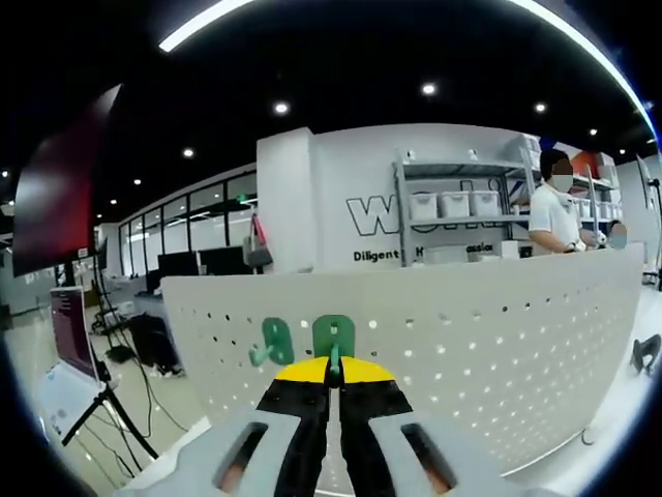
What distance is the plate near (497, 331) from the camera at? Answer in m.

The camera is separated from the plate near (497, 331) by 0.13 meters.

What distance separates the plate near (497, 331) from pixel (196, 202)? Answer in m.

Taking depth into account, the plate near (497, 331) and pixel (196, 202) are 4.63 meters apart.

I'd like the distance from the camera to pixel (506, 168). Answer in m.

The estimated depth of pixel (506, 168) from the camera is 1.74 meters.

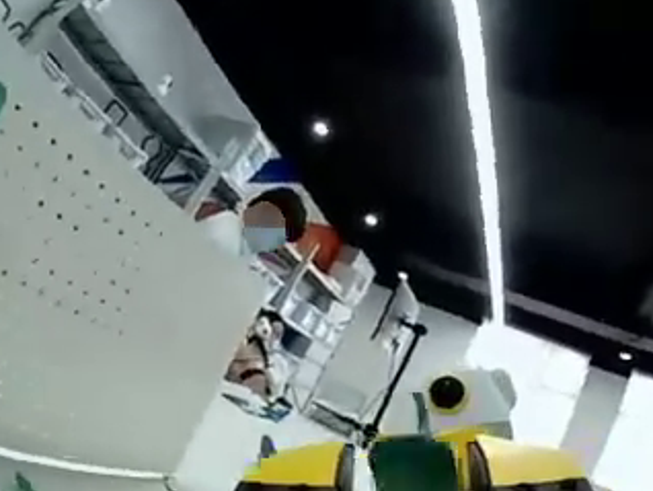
What distance is the flat green plate near (415, 479) from the camera at? Answer in m.

The camera is separated from the flat green plate near (415, 479) by 0.10 meters.

What distance separates pixel (245, 465) from the flat green plate near (415, 479)? Answer in m.

Taking depth into account, pixel (245, 465) and the flat green plate near (415, 479) are 0.93 meters apart.

I'd like the distance from the camera to pixel (458, 352). Answer in m.

The estimated depth of pixel (458, 352) from the camera is 5.83 meters.

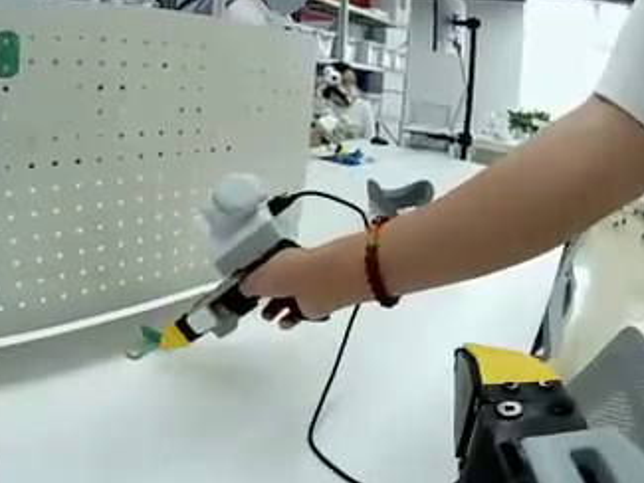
What distance is pixel (62, 226) from the camera at? Answer in m.

The camera is separated from pixel (62, 226) by 0.38 meters.

What distance separates pixel (8, 115) from pixel (343, 468)? Answer in m.

Taking depth into account, pixel (8, 115) and pixel (343, 468) are 0.44 meters apart.

I'd like the distance from the camera to the counter near (165, 470). Answer in m.

The estimated depth of the counter near (165, 470) from the camera is 0.29 meters.

